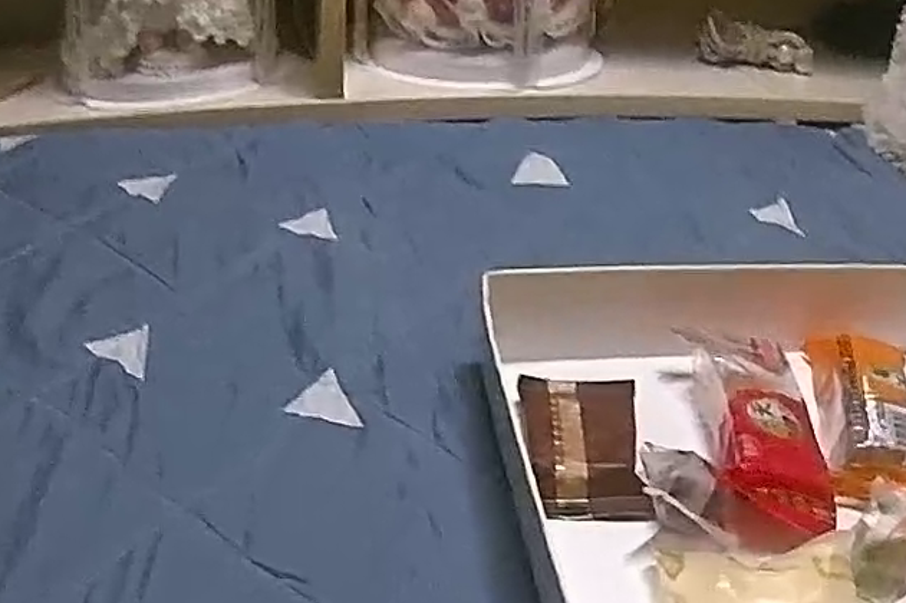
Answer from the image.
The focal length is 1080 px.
**Question:** Knock the brown bar into the red pack: which way does the red pack go on camera, right or left?
**Answer:** right

**Question:** To make the centring error on the red pack worse, should the camera be rotated right or left?
**Answer:** left

